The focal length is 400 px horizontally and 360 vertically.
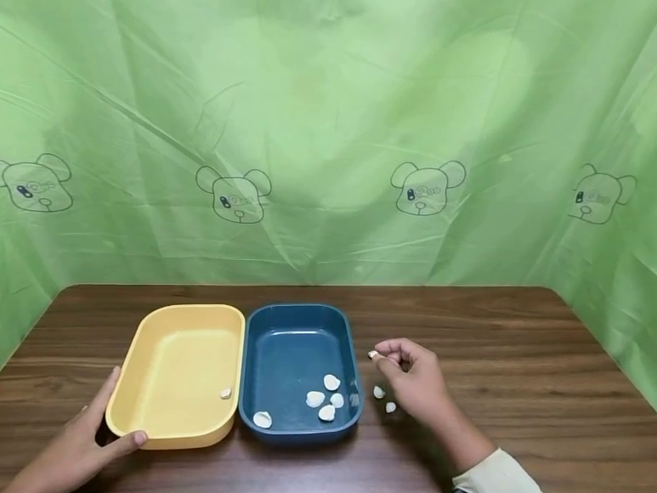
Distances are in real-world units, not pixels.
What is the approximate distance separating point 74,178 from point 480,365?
2.423 feet

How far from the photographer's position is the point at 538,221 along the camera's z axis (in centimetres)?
75.3

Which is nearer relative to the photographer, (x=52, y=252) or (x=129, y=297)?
(x=52, y=252)

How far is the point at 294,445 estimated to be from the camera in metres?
0.52

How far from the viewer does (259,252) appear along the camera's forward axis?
0.73 meters

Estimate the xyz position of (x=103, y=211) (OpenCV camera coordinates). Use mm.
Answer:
(-378, -65, 650)

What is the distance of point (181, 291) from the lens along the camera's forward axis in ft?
2.60

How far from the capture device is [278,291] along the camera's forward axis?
80.5 centimetres

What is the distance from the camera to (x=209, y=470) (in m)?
0.49

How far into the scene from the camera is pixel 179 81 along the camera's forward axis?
53.1 centimetres

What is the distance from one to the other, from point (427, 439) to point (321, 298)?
0.35 m

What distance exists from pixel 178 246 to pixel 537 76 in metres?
0.64

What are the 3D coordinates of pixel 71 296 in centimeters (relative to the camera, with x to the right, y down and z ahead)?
(-49.6, 10.7, 73.6)

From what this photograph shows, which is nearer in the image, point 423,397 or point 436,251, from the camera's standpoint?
point 423,397

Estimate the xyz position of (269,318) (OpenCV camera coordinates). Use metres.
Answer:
(-0.098, 0.134, 0.645)

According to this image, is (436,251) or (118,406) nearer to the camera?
(118,406)

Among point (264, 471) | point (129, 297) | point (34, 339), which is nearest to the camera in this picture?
point (264, 471)

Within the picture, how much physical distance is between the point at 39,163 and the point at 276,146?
1.212 ft

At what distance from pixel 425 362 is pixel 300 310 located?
0.761ft

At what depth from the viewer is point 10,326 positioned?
605 mm

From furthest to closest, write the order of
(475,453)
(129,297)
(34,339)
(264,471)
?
(129,297) → (34,339) → (264,471) → (475,453)

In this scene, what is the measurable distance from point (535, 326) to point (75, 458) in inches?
29.03

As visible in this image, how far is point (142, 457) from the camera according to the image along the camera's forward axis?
49.4 cm
